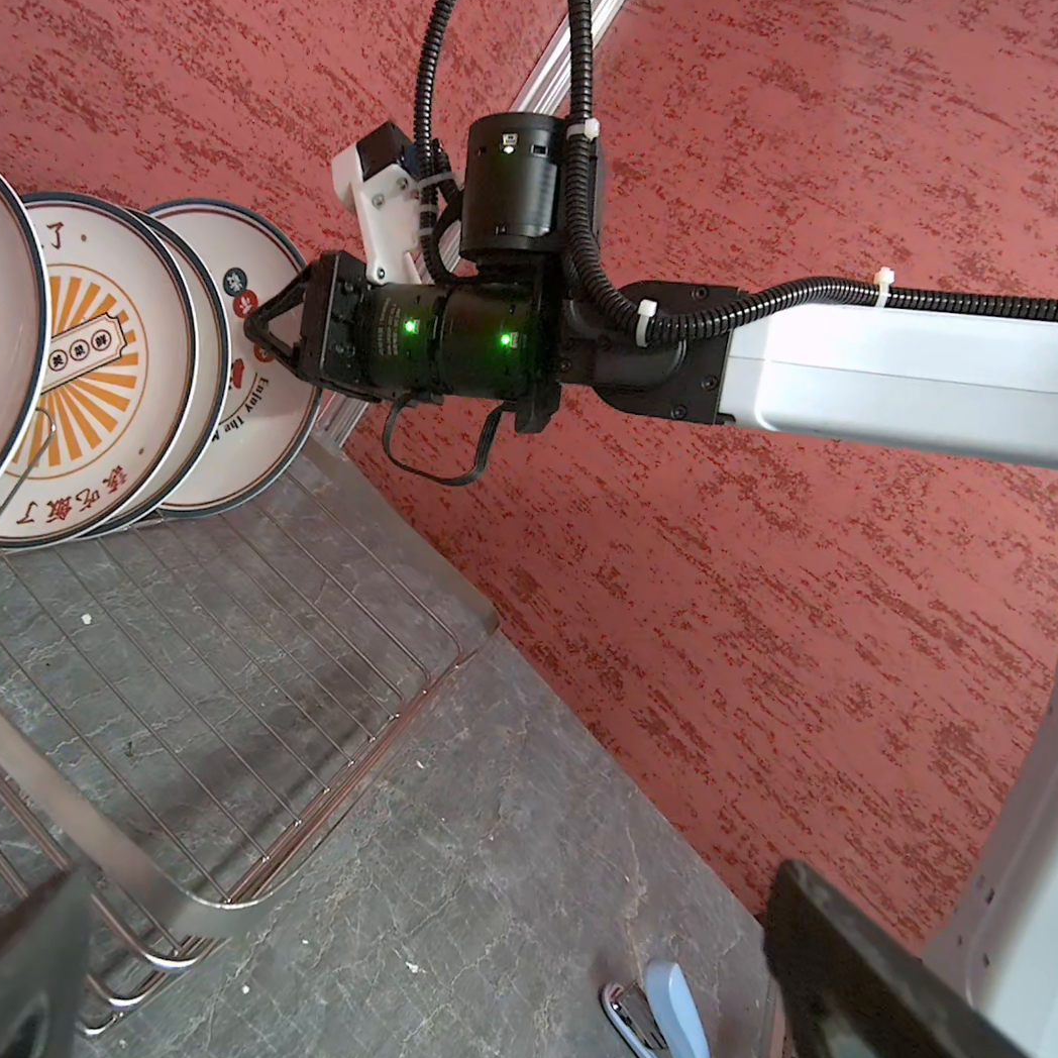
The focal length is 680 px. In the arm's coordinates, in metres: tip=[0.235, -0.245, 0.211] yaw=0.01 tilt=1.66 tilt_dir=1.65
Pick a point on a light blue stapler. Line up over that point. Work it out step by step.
Light blue stapler: at (664, 1031)
Spot straight below the gripper: below the image
Error right in the image: about 0.292 m
Error up in the image: about 0.196 m
Image right, in the arm's axes = (cos(yaw), sin(yaw)) = (cos(0.01), sin(0.01)) = (1.000, 0.010)
Image up, in the arm's axes = (-sin(yaw), cos(yaw)) = (-0.010, 1.000)
Move = error right * image right + error up * image up = 0.292 * (1.000, 0.010) + 0.196 * (-0.010, 1.000) = (0.290, 0.199) m
Target = tip + move = (0.235, -0.245) + (0.290, 0.199) = (0.525, -0.046) m
Distance to move = sqrt(0.290^2 + 0.199^2) = 0.352 m
Lined up already (within 0.02 m)? 0.352 >= 0.02, so no
